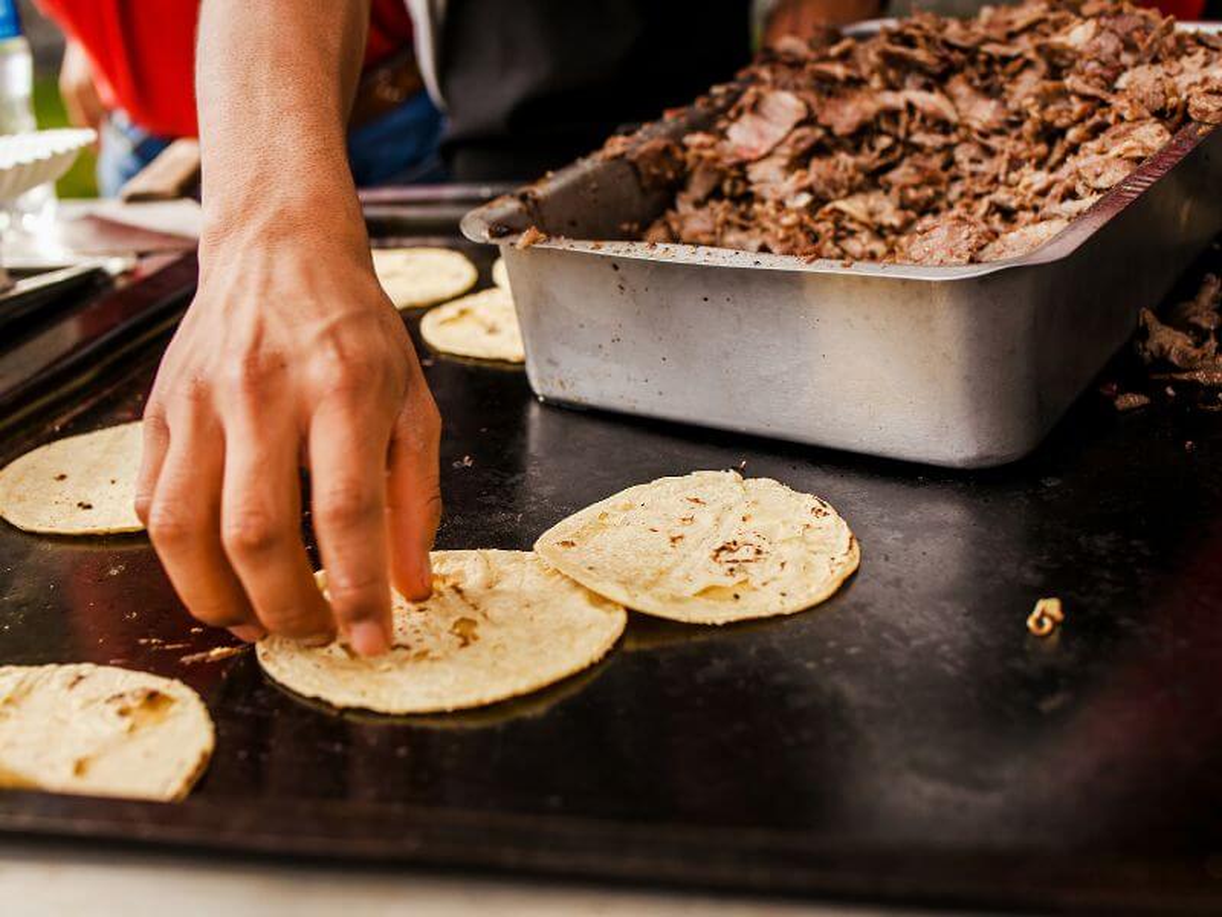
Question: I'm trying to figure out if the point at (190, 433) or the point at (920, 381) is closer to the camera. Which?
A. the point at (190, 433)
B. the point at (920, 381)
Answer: A

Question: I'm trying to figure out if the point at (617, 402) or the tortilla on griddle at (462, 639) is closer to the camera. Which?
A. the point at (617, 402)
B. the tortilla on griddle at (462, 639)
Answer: B

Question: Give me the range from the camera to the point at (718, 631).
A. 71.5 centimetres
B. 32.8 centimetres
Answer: A

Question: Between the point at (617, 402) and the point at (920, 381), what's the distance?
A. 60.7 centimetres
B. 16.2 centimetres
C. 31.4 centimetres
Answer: B

